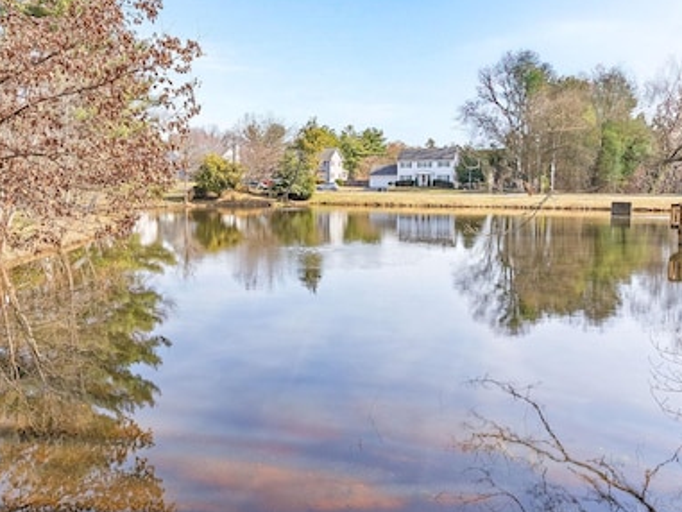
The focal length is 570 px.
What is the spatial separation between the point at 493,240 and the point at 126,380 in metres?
22.1

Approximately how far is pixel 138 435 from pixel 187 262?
542 inches

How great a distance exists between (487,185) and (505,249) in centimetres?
4226

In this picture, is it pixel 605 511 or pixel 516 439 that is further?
pixel 516 439

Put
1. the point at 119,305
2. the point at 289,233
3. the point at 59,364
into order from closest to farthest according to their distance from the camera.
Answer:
the point at 59,364
the point at 119,305
the point at 289,233

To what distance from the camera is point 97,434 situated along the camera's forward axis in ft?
21.9

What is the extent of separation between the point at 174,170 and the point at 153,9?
236 centimetres

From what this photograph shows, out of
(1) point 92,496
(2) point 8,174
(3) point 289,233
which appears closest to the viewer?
(1) point 92,496

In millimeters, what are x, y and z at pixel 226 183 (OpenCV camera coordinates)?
(-10226, -6465, 49469)

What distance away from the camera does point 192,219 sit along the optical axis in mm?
37194

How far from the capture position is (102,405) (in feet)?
24.8

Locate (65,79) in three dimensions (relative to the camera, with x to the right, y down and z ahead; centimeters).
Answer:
(-403, -258, 771)

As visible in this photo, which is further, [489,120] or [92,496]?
[489,120]

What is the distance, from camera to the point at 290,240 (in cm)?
2629

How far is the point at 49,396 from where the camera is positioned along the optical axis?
7.57 m

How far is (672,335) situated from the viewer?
12.5 meters

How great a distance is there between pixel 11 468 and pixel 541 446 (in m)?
5.90

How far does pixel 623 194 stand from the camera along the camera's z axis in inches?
2133

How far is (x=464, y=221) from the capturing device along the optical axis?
3861 cm

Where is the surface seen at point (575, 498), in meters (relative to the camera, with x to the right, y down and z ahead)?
(2.20, 2.31, 6.15)

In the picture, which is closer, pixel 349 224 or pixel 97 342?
pixel 97 342

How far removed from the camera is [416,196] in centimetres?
5471

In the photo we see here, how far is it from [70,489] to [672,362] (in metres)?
9.75
